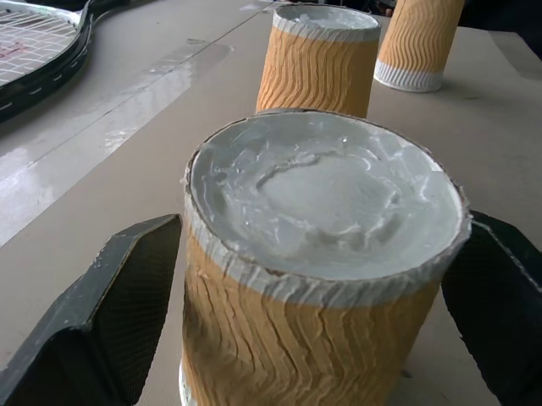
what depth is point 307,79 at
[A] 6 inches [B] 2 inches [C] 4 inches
[A] 6 inches
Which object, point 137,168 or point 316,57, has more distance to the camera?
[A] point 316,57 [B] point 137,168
[B] point 137,168
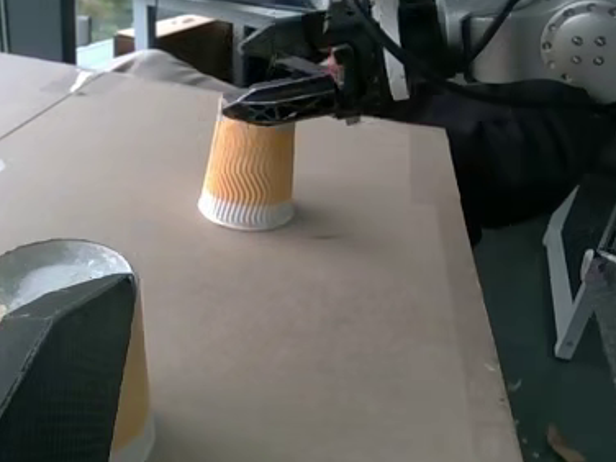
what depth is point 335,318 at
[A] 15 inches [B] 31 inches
[A] 15 inches
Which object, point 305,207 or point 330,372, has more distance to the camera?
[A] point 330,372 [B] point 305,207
[B] point 305,207
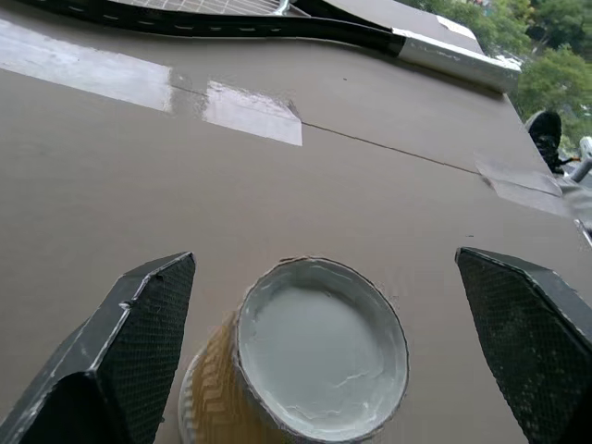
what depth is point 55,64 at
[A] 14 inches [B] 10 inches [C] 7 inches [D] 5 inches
[B] 10 inches
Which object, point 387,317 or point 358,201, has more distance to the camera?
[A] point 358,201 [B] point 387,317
[A] point 358,201
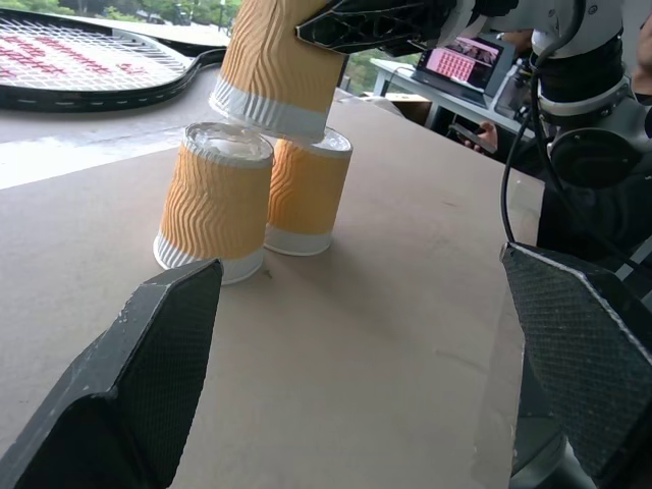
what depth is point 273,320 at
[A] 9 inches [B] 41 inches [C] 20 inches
[A] 9 inches
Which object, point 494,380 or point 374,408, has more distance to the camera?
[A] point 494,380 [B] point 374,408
[A] point 494,380
